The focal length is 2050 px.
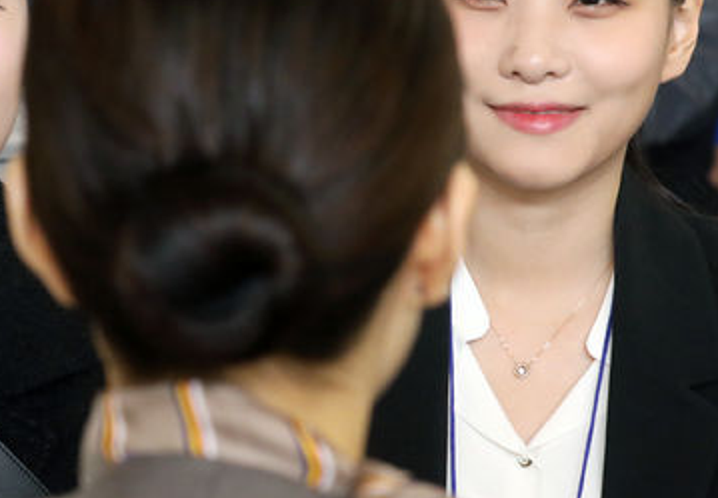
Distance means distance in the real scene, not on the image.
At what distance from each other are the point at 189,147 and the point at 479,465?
1.00 m

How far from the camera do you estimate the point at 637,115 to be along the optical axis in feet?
6.31

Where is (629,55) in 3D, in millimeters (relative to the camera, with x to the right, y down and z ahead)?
(246, -177, 1887)

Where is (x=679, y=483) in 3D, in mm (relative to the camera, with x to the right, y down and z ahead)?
(282, 206, 1829)

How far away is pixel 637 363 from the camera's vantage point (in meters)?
1.87

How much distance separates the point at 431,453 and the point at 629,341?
0.21 meters

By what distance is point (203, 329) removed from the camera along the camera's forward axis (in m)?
0.96

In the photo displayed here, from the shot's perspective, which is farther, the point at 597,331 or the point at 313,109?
the point at 597,331

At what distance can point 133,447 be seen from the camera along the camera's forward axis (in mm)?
986

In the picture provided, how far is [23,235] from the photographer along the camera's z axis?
1057mm

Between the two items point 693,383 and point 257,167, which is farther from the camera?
point 693,383

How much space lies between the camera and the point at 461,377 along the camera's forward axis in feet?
6.30

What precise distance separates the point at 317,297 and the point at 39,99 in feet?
0.54

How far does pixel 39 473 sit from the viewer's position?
183cm

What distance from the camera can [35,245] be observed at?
41.1 inches

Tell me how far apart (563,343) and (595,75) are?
26 cm

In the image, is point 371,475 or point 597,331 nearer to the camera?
point 371,475

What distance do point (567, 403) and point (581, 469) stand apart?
0.22ft

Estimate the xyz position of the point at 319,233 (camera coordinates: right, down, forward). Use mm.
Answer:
(-18, -7, 948)

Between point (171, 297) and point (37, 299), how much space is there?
3.19 ft

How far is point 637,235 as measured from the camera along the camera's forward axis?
1953mm
